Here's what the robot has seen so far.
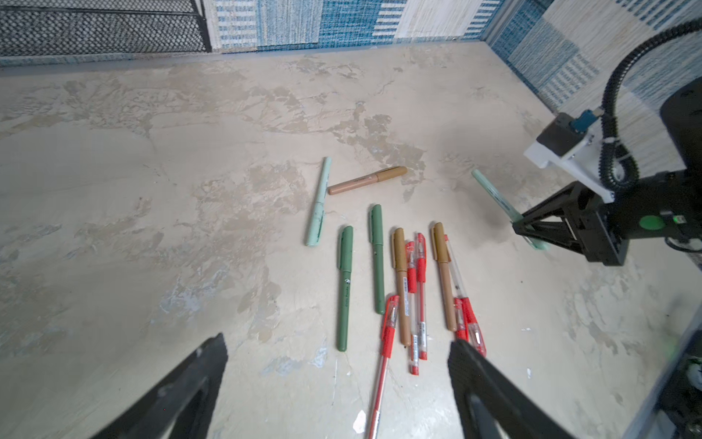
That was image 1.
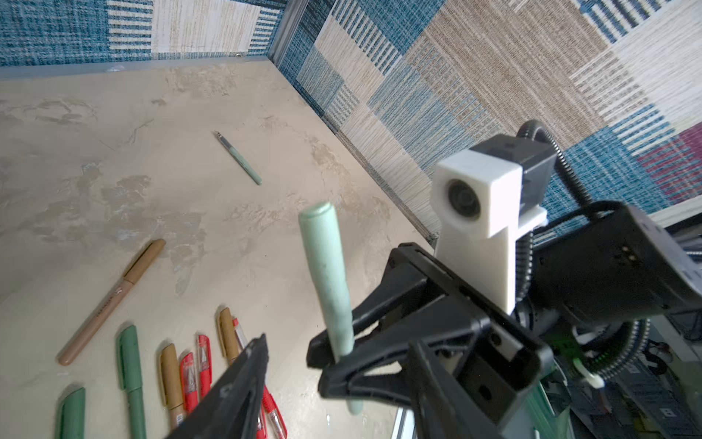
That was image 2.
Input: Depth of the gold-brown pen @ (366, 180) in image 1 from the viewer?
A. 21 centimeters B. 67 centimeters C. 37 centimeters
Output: C
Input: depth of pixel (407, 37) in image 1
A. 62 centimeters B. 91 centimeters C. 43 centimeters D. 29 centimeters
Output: A
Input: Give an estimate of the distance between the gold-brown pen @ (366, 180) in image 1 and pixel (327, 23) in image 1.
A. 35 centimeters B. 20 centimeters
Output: A
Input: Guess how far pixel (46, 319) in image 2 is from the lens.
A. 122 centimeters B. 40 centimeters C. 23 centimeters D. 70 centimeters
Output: C
